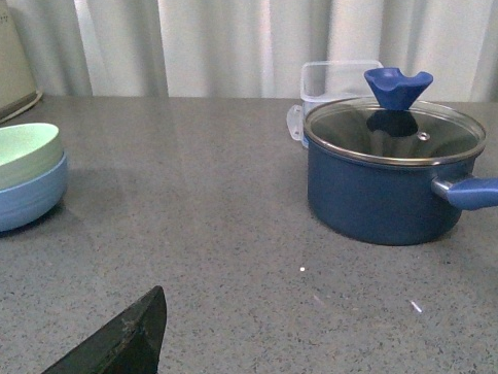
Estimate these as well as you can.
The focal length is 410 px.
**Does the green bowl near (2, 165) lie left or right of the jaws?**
Left.

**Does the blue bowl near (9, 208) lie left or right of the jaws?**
Left.

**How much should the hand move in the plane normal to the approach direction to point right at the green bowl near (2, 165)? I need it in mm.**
Left 255 millimetres and down 73 millimetres.

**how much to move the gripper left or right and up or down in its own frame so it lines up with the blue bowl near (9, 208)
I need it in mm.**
Left 264 millimetres and down 116 millimetres.

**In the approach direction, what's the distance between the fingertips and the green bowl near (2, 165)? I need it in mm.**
~238 millimetres.

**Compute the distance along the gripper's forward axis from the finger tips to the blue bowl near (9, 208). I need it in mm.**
~239 millimetres.

